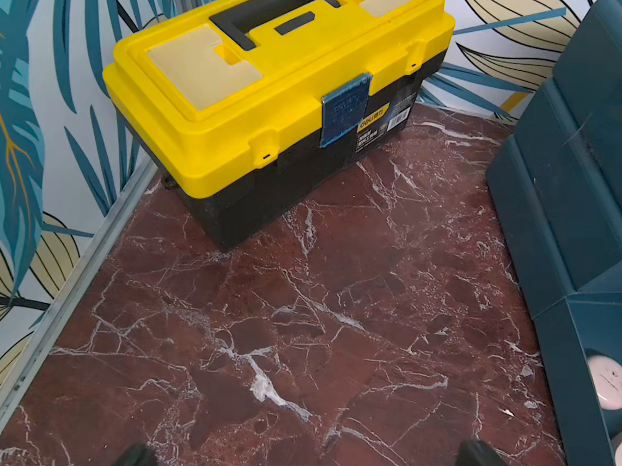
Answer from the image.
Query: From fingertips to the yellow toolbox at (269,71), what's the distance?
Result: approx. 30.8 cm
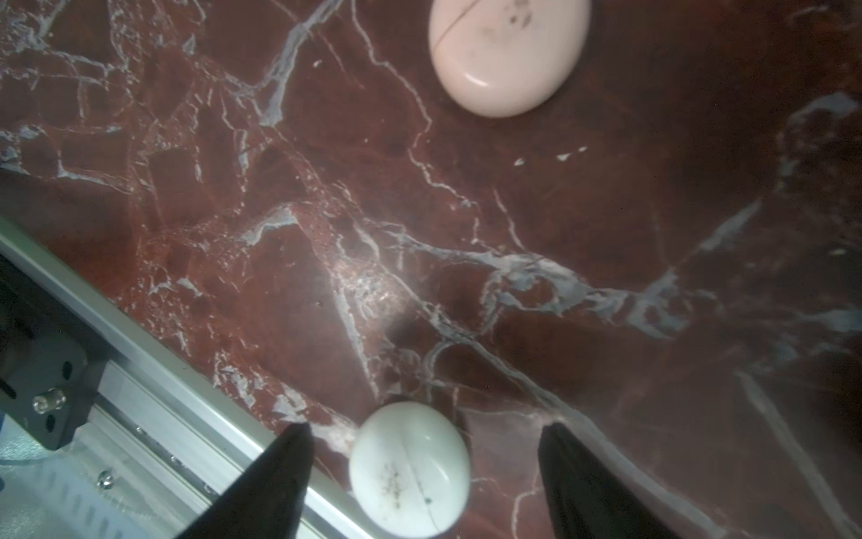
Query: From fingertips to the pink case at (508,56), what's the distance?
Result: approx. 11.2 cm
